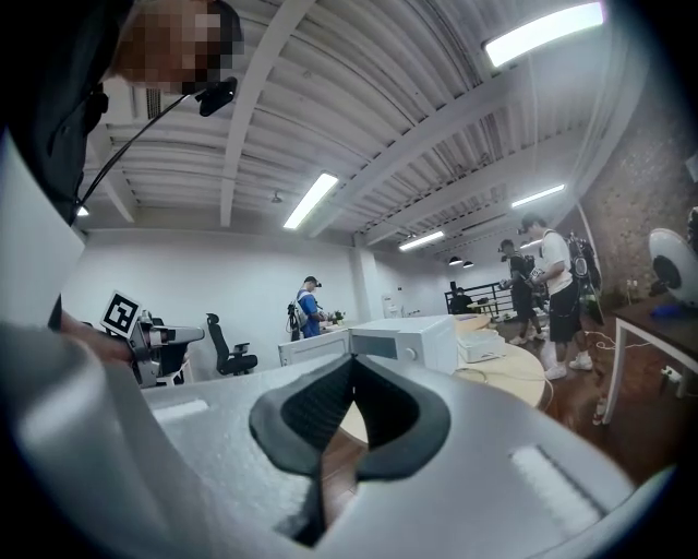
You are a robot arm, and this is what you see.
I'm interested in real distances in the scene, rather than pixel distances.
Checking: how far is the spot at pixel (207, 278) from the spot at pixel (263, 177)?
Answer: 1.79 m.
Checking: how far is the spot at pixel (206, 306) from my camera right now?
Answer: 2.06 m.
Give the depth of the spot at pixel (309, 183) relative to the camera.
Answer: 2.21 m.
